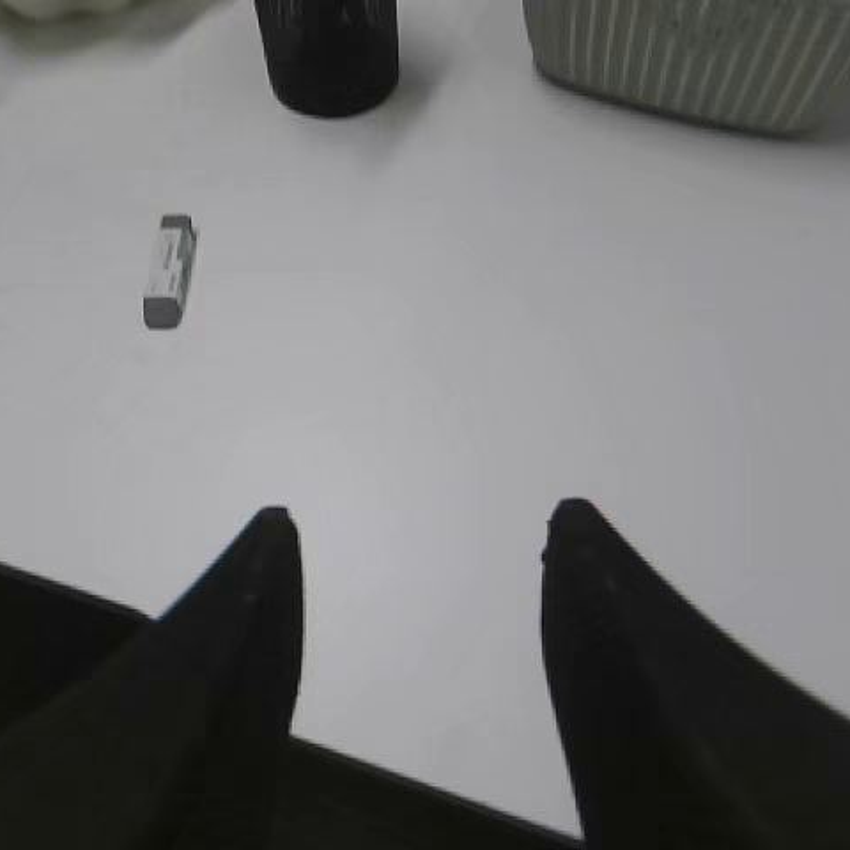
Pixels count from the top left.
**If I want the fingers aimed exactly at the pen holder near (332, 52), how do I shift them without going forward?**
4.2 centimeters left, then 4.7 centimeters up

**Tell me the horizontal and vertical moves to align the end effector with the basket near (764, 66).**
17.5 centimeters right, then 4.1 centimeters up

**How far should I advance the hand so its fingertips are level with the basket near (764, 66)?**
36.0 centimeters

**Find the depth of the pen holder near (332, 52).**
46.0 centimeters

